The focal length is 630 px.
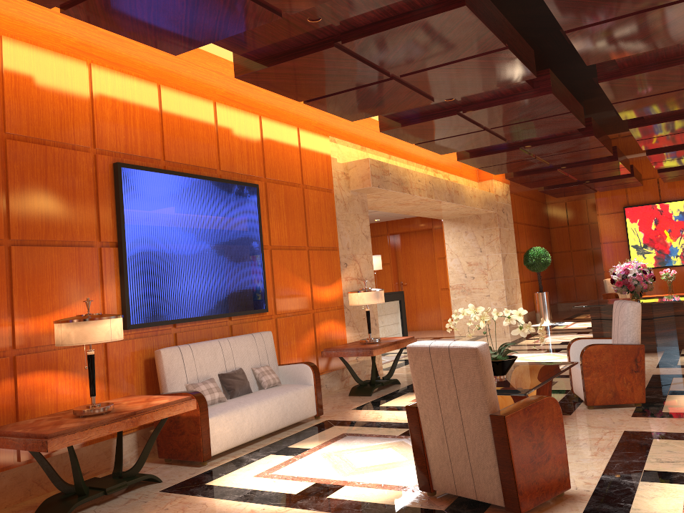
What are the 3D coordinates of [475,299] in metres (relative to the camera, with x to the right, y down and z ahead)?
(3.07, 0.98, 14.67)

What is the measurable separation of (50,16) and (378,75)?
2.86 meters

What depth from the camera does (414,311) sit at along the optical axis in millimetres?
17247

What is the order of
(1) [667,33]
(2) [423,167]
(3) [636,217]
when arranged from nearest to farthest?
(1) [667,33] → (2) [423,167] → (3) [636,217]

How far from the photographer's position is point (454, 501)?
12.6ft

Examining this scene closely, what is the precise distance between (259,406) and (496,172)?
8024mm

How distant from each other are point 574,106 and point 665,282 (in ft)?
34.7

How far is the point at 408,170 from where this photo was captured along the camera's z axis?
10.3 metres

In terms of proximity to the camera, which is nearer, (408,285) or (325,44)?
(325,44)

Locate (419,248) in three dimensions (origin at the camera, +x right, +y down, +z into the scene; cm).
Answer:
(210, -22, 1717)

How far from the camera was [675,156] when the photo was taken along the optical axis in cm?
1213

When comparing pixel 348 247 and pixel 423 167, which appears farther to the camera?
pixel 423 167

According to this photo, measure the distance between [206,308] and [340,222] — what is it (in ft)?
10.3

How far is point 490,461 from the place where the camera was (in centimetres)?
355

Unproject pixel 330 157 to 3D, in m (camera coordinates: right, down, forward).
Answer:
(-0.15, -1.38, 8.79)

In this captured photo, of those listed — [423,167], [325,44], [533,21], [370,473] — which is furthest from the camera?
[423,167]

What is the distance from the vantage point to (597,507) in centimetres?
356

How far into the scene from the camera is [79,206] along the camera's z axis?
5161 millimetres

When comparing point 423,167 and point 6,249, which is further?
point 423,167

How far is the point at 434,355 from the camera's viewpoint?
3.72 metres

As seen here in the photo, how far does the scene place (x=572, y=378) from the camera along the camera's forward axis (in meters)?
6.48

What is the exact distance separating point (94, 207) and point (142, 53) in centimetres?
167

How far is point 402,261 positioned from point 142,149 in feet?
40.0
